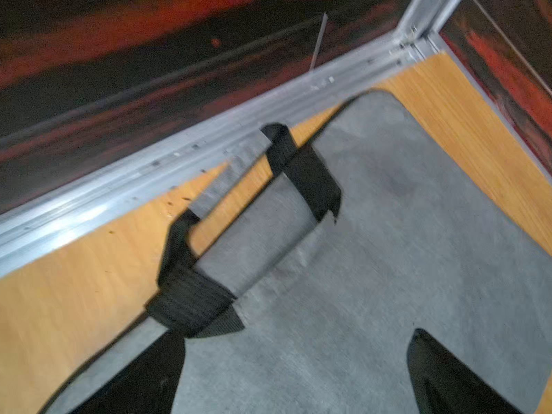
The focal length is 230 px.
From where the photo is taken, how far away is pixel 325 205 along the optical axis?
0.692 feet

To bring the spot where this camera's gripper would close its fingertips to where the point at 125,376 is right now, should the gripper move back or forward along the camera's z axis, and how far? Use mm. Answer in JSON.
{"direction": "back", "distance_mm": 25}

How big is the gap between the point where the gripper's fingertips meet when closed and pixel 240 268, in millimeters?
97

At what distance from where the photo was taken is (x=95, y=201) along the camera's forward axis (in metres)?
0.24

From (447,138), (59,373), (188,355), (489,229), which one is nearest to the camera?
(188,355)

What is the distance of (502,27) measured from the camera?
27.8 centimetres

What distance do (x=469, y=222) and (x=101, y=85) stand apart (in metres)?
0.35

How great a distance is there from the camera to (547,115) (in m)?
0.28

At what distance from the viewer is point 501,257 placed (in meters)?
0.21

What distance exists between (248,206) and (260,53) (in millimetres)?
169

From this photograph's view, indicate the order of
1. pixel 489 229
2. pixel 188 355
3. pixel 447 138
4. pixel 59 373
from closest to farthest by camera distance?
pixel 188 355
pixel 59 373
pixel 489 229
pixel 447 138

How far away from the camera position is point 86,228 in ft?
0.73

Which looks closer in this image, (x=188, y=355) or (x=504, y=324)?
(x=188, y=355)

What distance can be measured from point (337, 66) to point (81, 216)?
359 mm

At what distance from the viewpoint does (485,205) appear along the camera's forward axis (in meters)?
0.23

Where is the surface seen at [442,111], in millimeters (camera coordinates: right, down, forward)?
(219, -117, 294)

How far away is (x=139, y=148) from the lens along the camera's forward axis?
281 millimetres

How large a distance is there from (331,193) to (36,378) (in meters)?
0.28

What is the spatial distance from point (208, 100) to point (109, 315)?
226 mm

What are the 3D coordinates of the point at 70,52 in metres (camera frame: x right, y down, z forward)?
(-0.148, -0.104, 0.173)

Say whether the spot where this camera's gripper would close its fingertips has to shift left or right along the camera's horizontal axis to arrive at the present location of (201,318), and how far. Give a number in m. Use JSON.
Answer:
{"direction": "left", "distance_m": 0.061}

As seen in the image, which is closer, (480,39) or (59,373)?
(59,373)

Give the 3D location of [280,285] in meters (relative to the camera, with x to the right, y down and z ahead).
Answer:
(0.004, 0.058, 0.183)

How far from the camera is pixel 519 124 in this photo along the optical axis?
30.3 centimetres

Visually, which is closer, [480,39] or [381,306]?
[381,306]

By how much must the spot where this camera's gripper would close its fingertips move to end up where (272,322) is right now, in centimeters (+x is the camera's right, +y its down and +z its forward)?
(-0.7, 3.2, 8.1)

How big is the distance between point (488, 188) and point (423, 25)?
0.816 feet
